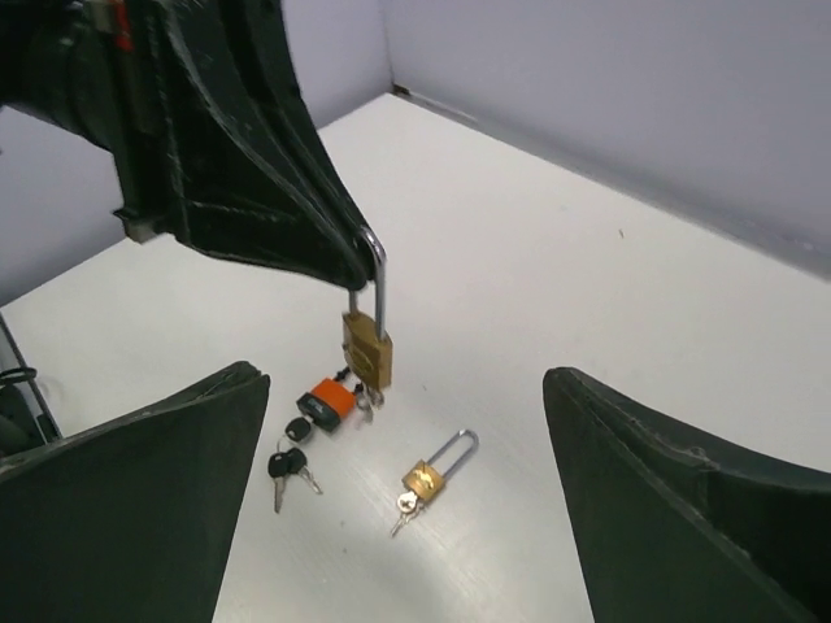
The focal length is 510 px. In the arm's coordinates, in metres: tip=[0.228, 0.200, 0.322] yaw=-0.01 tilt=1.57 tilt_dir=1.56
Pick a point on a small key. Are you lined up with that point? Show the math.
Small key: pixel (299, 464)
Spot straight below the gripper: (457, 599)
Gap right in the picture ≈ -0.142 m
Gap up in the picture ≈ 0.116 m
Picture right, in the arm's axes = (cos(yaw), sin(yaw)) = (cos(-0.01), sin(-0.01)) = (1.000, -0.010)
Picture up, in the arm's axes = (-sin(yaw), cos(yaw)) = (0.010, 1.000)
Move = gap right × picture right + gap up × picture up = -0.142 × (1.000, -0.010) + 0.116 × (0.010, 1.000) = (-0.141, 0.117) m
Goal = tip + move = (0.228, 0.200) + (-0.141, 0.117) = (0.087, 0.317) m
Length of the move = √((-0.141)² + 0.117²) = 0.183 m
Lined up (within 0.02 m)? 0.183 ≥ 0.02, so no
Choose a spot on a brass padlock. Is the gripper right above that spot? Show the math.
Brass padlock: pixel (368, 344)
Spot straight below the gripper: (457, 599)
Gap right in the picture ≈ -0.024 m
Gap up in the picture ≈ 0.051 m
Picture right, in the arm's axes = (cos(yaw), sin(yaw)) = (cos(-0.01), sin(-0.01)) = (1.000, -0.010)
Picture up, in the arm's axes = (-sin(yaw), cos(yaw)) = (0.010, 1.000)
Move = gap right × picture right + gap up × picture up = -0.024 × (1.000, -0.010) + 0.051 × (0.010, 1.000) = (-0.023, 0.051) m
Goal = tip + move = (0.228, 0.200) + (-0.023, 0.051) = (0.205, 0.251) m
Length of the move = √((-0.023)² + 0.051²) = 0.056 m
Lined up (within 0.02 m)? 0.056 ≥ 0.02, so no
